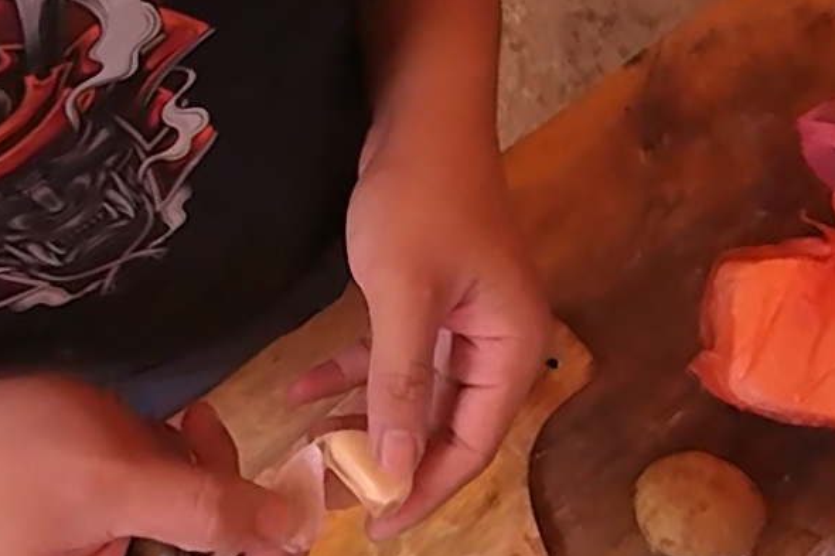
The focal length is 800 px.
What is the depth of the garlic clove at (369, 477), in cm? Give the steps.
Edge pixels: (331, 431), (394, 506)
Physical size ≈ 3.3 cm
Size in pixels = √((394 − 331)² + (506 − 431)²) = 98 px
Distance = focal length × physical size / size in pixels = 800 × 3.3 / 98 = 26.9 cm
